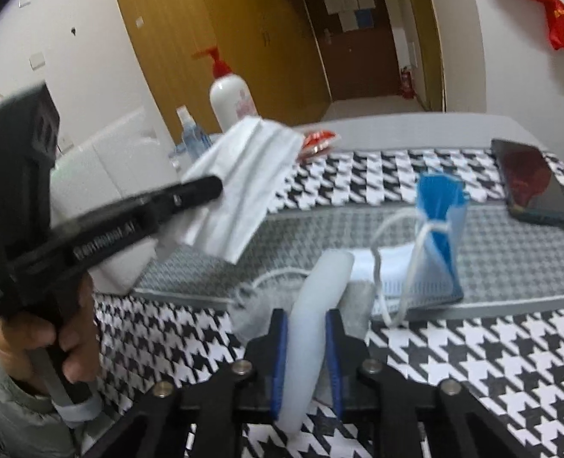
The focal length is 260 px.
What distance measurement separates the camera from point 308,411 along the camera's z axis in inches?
4.75

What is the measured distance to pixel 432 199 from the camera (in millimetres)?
104

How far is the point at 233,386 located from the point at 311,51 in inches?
142.26

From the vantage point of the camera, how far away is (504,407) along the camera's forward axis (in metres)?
0.076

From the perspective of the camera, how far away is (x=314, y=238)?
0.231 m

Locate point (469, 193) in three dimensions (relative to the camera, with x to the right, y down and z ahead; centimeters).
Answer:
(18.3, -3.9, 20.9)

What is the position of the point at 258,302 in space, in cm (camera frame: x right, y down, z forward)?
(-1.3, 4.1, 14.1)

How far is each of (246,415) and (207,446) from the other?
2.0 cm

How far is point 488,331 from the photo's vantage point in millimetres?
114

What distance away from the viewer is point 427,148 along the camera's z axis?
0.968ft

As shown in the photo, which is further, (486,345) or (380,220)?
(380,220)

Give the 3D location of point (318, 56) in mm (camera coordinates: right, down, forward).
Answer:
(450, -2418, 3068)

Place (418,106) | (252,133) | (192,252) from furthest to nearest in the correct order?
(418,106), (192,252), (252,133)

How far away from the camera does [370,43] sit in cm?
276.0

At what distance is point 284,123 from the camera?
6.471 feet

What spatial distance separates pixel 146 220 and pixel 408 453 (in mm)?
139

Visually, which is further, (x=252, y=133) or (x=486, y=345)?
(x=252, y=133)

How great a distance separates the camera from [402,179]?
0.258m

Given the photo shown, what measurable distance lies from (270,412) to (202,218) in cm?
13.9

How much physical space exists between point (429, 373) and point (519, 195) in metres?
0.189

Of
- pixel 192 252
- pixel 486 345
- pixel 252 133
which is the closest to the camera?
pixel 486 345

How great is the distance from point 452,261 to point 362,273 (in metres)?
0.068

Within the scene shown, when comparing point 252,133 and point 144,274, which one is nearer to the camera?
point 252,133
